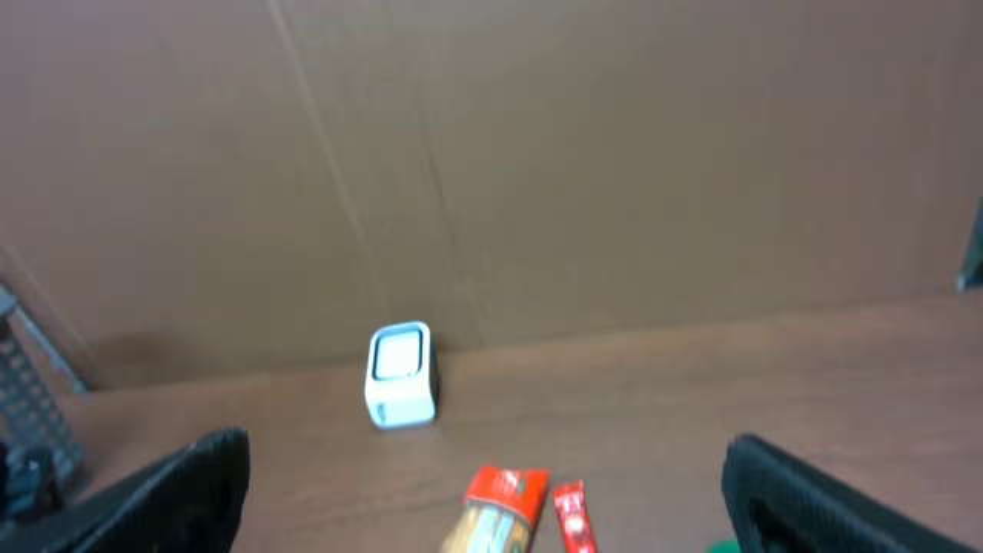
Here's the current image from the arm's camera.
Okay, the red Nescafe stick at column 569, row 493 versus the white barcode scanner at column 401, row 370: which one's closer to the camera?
the red Nescafe stick

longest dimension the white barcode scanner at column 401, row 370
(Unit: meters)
approximately 0.144 meters

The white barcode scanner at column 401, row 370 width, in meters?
approximately 0.098 meters

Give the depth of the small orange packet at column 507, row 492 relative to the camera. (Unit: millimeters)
approximately 502 millimeters

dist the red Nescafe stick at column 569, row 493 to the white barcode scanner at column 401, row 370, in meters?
approximately 0.273 meters

